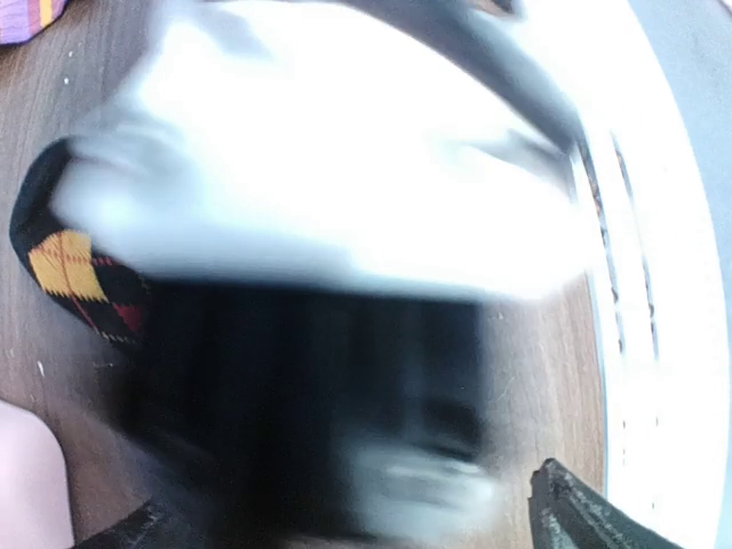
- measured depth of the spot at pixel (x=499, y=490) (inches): 7
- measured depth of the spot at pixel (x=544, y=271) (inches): 7
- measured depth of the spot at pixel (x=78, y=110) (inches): 6
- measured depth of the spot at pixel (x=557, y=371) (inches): 7
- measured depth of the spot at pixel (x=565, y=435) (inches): 7
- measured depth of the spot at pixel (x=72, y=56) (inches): 6
